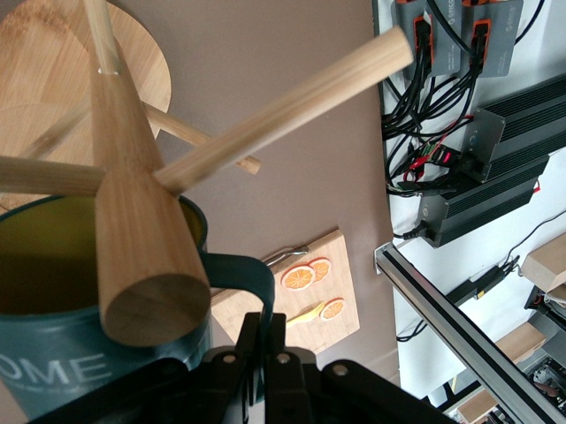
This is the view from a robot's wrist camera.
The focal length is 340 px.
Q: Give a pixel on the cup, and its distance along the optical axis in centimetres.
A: (53, 354), 9 centimetres
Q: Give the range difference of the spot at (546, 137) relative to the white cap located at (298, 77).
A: White cap not visible.
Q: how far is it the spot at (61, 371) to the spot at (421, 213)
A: 63 centimetres.
